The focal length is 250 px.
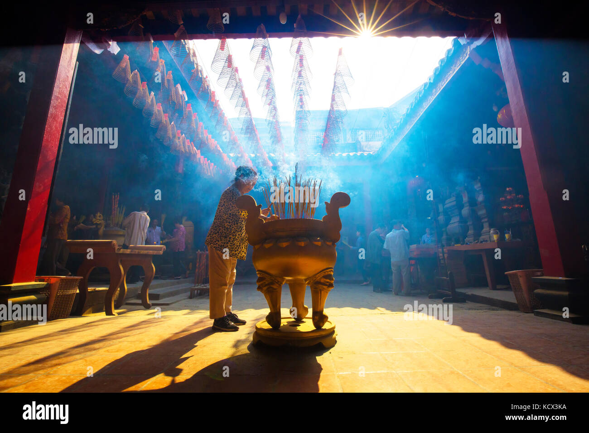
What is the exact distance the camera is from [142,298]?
4348 mm

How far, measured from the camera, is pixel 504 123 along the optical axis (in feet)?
16.0

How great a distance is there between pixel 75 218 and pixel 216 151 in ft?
14.9

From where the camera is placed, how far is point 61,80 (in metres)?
3.41

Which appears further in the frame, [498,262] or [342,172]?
[342,172]

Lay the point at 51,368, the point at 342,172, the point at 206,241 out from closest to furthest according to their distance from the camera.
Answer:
the point at 51,368 < the point at 206,241 < the point at 342,172

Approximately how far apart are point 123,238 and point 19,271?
4.56ft

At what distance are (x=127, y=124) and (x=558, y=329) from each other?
10433 mm

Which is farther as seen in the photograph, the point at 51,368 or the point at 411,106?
the point at 411,106

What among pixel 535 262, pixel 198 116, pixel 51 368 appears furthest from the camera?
pixel 198 116

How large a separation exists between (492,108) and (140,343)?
8007 millimetres

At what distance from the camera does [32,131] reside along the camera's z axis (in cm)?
315

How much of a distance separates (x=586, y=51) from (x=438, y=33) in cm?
221

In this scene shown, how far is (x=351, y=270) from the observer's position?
10352 mm

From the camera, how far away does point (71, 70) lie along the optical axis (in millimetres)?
3598

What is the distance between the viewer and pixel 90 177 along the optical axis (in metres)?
7.88

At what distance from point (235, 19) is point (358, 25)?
1932 mm

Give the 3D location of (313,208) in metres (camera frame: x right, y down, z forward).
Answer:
(0.19, -0.08, 2.44)

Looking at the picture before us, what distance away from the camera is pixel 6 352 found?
1.88m

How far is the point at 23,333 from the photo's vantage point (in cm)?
246

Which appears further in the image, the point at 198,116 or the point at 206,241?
the point at 198,116

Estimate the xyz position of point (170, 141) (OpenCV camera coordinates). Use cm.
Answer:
(-291, -175, 593)

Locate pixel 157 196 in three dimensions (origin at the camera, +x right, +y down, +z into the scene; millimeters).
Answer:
(-5255, -773, 9719)
